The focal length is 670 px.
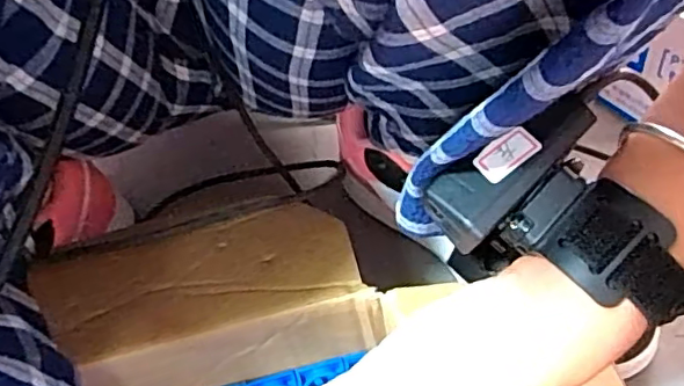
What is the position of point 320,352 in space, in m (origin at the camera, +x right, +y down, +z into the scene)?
(-0.010, 0.082, 0.340)

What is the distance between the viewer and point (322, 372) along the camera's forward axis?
346 millimetres

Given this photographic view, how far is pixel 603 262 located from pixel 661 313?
1.01 inches

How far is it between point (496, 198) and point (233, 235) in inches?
6.69

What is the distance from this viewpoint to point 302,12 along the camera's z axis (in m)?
0.278

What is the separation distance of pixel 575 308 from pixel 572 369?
20 mm

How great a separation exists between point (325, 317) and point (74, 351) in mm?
112

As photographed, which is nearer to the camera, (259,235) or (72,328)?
(72,328)

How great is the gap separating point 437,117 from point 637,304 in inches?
4.79

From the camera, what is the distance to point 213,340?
32.0cm

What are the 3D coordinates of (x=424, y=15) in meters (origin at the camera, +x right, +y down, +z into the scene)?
(0.022, -0.045, 0.176)

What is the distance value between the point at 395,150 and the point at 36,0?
178 mm

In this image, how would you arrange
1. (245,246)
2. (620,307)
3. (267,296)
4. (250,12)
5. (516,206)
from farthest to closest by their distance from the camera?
(245,246) → (267,296) → (250,12) → (516,206) → (620,307)

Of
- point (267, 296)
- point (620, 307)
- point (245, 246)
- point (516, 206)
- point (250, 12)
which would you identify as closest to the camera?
point (620, 307)

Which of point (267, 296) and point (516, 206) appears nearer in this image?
point (516, 206)

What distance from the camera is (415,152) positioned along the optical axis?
35.7cm

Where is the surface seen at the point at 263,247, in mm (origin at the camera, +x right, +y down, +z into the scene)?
(-39, 29, 355)

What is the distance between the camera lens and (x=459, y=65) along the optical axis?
231 mm

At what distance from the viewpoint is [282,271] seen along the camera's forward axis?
1.106 feet

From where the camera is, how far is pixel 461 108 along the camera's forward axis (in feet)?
0.909

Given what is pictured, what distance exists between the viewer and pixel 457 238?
255 mm

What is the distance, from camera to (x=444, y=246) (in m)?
0.391

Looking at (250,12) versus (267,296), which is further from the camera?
(267,296)
